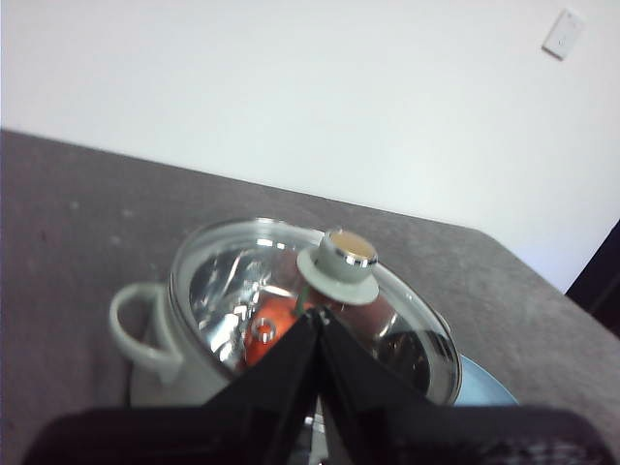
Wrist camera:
Which one is closer up, the knob at [339, 262] or the orange-red pumpkin at [273, 324]? The nearer one is the knob.
how far is it the orange-red pumpkin at [273, 324] to the knob at [339, 262]
Use millimetres. Roughly is fine. roughly 93 mm
Taking the point at [74, 166] as the reference, how far behind it is the point at [600, 175] in depth in millimetres? Roughly is fine. That's about 596 mm.
Estimate the distance that separates the point at [600, 175] and the point at [215, 387]. Use millimetres. Roughly is fine. ~1342 mm
Relative to the camera, is the point at [215, 387] nearer than the point at [210, 68]? yes
Measure the straight-line distance from the point at [74, 166] to the point at [418, 50]. Use millimetres. Roughly is fine. That's roughly 639 mm.
Tell me the distance between the camera and the point at [77, 196]. Use millimetres. Roughly is fine. Close to 596 mm.
Estimate the camera's range to the point at [134, 401]. Use millimetres. Roughly is fine. Looks like 326 mm.
